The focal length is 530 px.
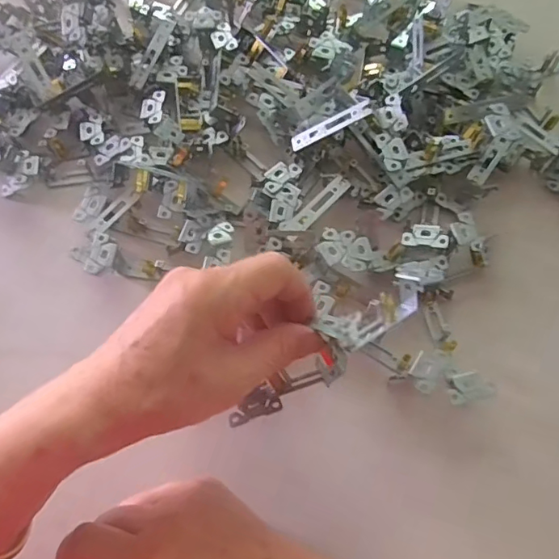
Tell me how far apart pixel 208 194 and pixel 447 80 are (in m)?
0.228

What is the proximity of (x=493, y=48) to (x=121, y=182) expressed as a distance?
0.343 metres

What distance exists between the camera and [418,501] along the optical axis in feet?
1.155

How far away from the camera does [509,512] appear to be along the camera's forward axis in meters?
0.343

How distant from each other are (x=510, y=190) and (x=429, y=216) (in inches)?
2.85

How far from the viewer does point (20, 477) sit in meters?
0.247

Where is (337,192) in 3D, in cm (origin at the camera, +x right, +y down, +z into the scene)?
(4.5, -6.7, 41.0)

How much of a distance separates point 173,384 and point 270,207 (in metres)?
0.203

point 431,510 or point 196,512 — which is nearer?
point 196,512

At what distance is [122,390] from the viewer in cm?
24.7

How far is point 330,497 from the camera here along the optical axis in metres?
0.352

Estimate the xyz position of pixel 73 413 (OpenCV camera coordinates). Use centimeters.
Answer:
(-9.6, 6.2, 24.5)

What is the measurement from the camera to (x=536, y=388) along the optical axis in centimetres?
38.0

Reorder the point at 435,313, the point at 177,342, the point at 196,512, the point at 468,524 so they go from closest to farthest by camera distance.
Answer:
the point at 177,342 < the point at 196,512 < the point at 468,524 < the point at 435,313

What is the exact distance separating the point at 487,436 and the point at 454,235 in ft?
0.479

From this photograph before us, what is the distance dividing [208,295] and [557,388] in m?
0.273

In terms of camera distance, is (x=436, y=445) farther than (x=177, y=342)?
Yes

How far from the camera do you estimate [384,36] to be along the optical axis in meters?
0.475

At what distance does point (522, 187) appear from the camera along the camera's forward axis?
437 millimetres

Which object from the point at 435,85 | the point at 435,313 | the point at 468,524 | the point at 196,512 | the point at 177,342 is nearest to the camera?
the point at 177,342

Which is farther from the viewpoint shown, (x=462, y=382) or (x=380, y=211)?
(x=380, y=211)

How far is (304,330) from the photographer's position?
29.5 cm

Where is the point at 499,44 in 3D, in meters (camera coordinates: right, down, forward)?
(0.195, -0.208, 0.469)
